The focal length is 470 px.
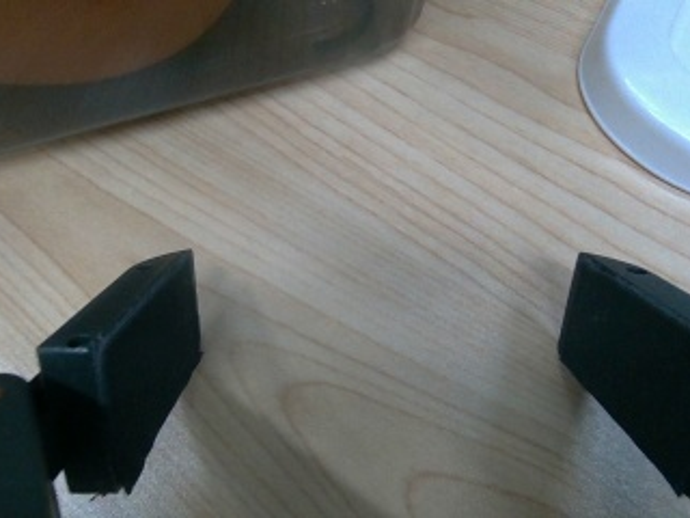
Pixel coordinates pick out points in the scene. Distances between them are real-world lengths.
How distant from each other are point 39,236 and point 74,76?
0.132ft

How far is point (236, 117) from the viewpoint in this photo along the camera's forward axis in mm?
132

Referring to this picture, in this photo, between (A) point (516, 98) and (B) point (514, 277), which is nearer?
(B) point (514, 277)

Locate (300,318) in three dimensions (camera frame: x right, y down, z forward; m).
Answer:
(-0.010, 0.013, 0.105)

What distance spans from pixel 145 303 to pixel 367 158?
0.247ft

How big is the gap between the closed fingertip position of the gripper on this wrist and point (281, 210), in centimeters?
2.9

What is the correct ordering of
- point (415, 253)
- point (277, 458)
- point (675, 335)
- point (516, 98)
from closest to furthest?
point (675, 335)
point (277, 458)
point (415, 253)
point (516, 98)

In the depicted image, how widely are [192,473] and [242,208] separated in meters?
0.061

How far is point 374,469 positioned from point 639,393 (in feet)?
0.157

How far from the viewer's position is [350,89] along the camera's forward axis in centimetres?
13.8

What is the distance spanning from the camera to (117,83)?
11.9 centimetres

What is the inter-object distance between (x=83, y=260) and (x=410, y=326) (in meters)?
0.079

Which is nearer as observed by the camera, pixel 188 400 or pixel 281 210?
pixel 188 400

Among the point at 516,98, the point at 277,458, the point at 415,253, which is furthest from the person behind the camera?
the point at 516,98

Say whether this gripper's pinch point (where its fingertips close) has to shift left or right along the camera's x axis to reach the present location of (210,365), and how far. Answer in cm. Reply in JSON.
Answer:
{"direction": "left", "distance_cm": 3.5}

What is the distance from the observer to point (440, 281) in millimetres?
109

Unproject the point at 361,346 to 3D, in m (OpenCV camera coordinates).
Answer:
(0.003, 0.019, 0.102)

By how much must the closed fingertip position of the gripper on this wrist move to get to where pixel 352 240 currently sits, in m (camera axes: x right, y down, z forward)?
(-0.004, -0.011, 0.002)

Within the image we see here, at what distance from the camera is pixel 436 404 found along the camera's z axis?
0.316 feet

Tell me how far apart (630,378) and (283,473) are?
0.207ft

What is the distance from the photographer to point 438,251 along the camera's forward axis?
11.3 cm

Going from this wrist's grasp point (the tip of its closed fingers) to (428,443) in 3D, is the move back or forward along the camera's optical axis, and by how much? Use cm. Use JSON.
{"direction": "back", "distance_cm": 2.0}

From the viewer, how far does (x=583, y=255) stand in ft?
0.282

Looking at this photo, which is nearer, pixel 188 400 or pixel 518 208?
pixel 188 400

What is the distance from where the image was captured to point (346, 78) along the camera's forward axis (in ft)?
0.460

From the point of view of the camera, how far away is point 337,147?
12.8cm

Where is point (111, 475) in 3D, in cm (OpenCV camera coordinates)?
(-3.1, 2.9, 6.1)
